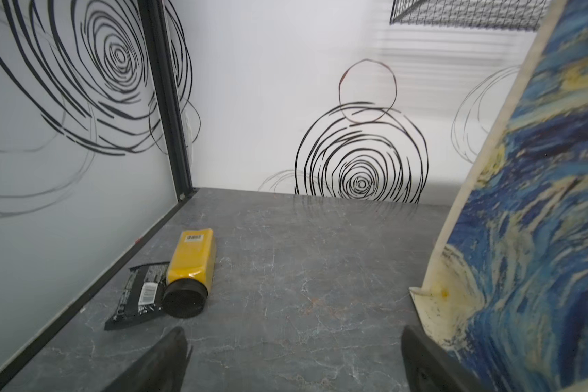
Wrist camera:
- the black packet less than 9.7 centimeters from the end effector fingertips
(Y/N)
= N.
